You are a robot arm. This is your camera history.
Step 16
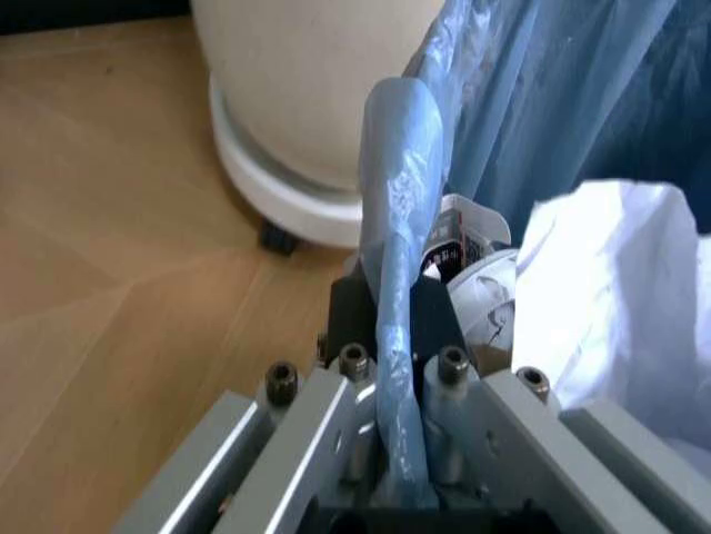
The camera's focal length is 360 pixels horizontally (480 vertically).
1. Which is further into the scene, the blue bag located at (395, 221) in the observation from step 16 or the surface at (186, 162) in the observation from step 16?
surface at (186, 162) in the observation from step 16
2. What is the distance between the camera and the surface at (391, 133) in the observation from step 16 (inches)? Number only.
5
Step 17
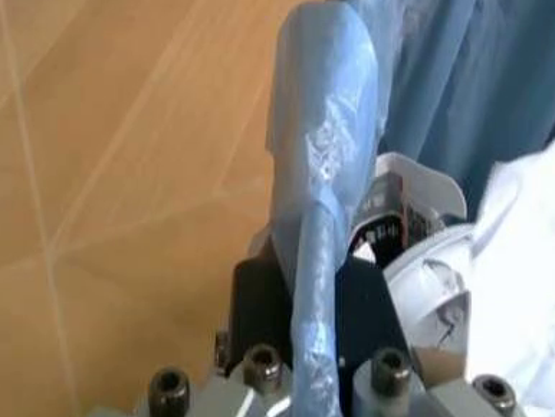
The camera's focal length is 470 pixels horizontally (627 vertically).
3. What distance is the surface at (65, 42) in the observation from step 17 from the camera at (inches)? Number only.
25
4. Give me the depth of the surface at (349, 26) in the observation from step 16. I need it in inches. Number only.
11
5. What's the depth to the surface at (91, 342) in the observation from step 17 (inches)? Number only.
17
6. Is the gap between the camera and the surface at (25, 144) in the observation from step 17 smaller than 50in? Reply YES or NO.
YES.
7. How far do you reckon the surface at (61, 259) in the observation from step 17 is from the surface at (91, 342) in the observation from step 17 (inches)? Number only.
3
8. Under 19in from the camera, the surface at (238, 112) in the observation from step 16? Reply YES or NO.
YES.
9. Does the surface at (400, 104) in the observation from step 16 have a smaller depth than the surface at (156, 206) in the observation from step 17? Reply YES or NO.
YES.
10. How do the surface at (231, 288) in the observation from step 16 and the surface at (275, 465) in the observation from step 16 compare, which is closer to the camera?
surface at (275, 465) in the observation from step 16
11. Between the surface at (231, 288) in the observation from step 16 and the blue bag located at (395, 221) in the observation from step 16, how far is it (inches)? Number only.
17
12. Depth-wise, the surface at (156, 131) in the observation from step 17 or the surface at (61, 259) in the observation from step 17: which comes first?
surface at (61, 259) in the observation from step 17
